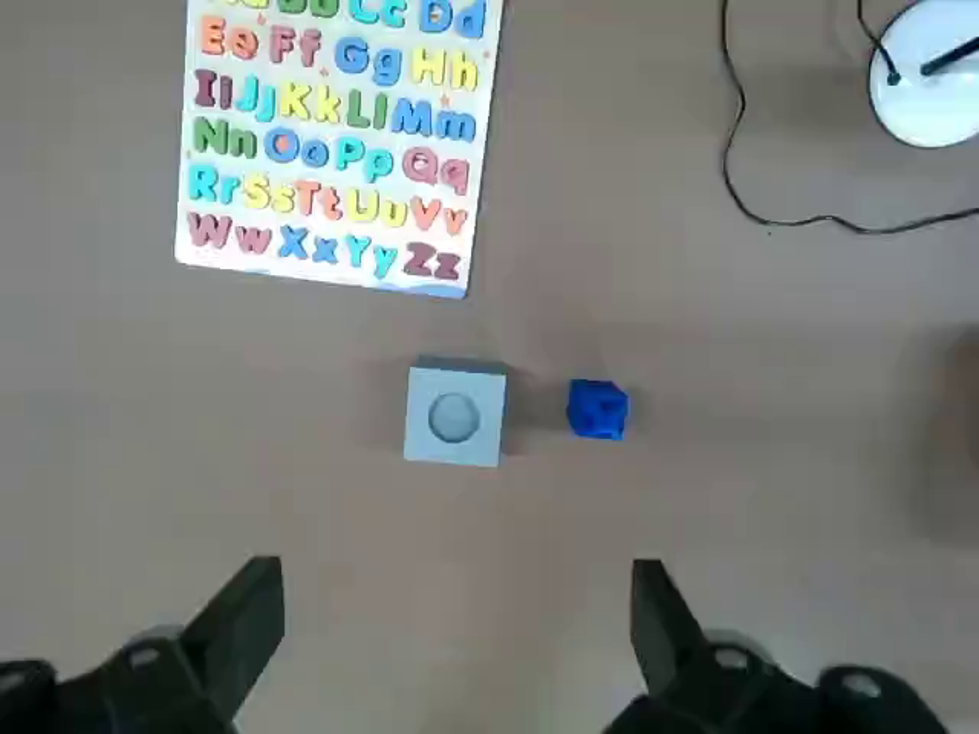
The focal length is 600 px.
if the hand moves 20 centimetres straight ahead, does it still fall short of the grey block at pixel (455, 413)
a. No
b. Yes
b. Yes
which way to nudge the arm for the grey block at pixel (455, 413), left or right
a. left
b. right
a. left
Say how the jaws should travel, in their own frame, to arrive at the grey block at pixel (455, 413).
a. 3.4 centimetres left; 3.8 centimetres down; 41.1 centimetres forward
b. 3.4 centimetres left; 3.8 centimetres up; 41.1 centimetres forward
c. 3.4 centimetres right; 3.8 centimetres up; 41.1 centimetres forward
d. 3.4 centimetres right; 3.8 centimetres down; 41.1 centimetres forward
a. 3.4 centimetres left; 3.8 centimetres down; 41.1 centimetres forward
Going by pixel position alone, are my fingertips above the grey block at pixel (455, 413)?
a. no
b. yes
a. no
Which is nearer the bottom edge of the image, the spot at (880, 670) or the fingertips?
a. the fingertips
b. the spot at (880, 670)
b. the spot at (880, 670)
